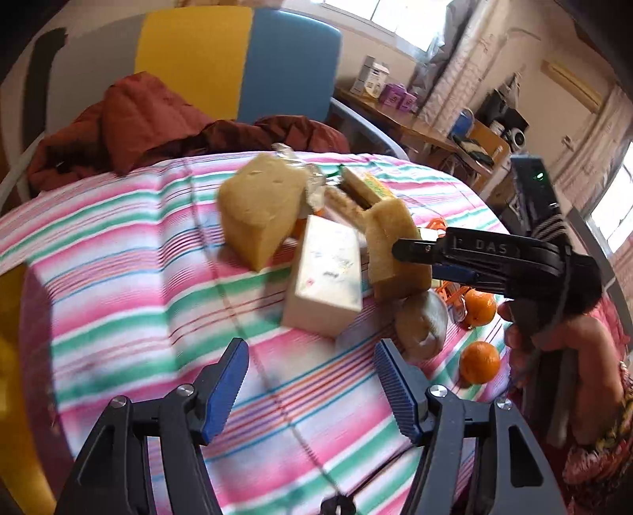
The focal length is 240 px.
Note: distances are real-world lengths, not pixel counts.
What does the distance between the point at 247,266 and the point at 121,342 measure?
138 millimetres

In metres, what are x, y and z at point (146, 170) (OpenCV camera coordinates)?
(-0.241, -0.155, 0.274)

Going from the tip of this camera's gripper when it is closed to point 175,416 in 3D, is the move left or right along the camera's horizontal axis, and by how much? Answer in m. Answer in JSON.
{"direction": "left", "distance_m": 0.042}

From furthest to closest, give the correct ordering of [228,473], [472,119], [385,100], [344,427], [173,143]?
[472,119] > [385,100] > [173,143] > [344,427] > [228,473]

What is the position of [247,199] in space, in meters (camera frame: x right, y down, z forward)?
(-0.049, -0.059, 0.180)

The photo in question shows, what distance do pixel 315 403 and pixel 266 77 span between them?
91.1cm

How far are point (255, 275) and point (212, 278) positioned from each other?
41 mm

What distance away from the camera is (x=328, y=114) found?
33.08 inches

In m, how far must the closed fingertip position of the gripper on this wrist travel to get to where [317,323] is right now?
0.06

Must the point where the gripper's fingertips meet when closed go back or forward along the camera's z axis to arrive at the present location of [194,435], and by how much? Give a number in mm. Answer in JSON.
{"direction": "back", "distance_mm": 74}

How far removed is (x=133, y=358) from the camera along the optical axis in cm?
14.6

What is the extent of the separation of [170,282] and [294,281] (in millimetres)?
118

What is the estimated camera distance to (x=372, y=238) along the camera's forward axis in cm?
21.5

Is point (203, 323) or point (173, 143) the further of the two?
point (173, 143)

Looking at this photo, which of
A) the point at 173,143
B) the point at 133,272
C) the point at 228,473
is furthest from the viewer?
the point at 173,143

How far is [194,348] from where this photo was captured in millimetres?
169

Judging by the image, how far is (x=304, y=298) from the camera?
0.17 m

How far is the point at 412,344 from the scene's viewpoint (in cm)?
20.0

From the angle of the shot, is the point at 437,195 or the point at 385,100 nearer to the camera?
the point at 437,195

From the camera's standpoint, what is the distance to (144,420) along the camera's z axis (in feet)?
0.18

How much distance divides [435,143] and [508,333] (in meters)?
1.10

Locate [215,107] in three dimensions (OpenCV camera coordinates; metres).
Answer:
(-0.317, -0.560, 0.622)

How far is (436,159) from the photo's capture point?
3.962ft

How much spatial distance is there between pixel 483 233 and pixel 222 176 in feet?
1.01

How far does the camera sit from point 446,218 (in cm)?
43.1

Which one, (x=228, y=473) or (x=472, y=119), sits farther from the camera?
(x=472, y=119)

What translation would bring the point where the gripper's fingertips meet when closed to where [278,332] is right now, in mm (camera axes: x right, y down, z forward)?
(-26, 13, 67)
